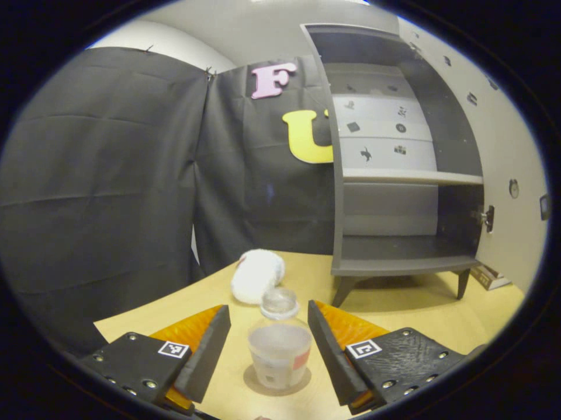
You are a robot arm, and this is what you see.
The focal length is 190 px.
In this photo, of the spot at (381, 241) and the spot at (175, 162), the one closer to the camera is the spot at (381, 241).
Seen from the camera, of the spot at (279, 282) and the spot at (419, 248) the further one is the spot at (279, 282).
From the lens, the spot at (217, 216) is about 39 in away.
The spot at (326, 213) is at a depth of 32 in.
